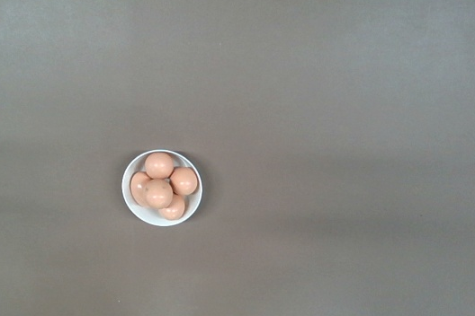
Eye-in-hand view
Tell me which way the round white bowl @ <150, 215> should move sideways to be centred in the frame. Format: JSON
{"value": "right"}
Assuming the orange-brown egg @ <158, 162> stays put, should the round white bowl @ <150, 215> be carried down or up in the picture to reach it? Format: JSON
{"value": "up"}
Does the orange-brown egg need moving right or left to be centred horizontally in the frame? Format: JSON
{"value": "right"}
Is the orange-brown egg broader than 0.74 in? Format: JSON
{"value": true}
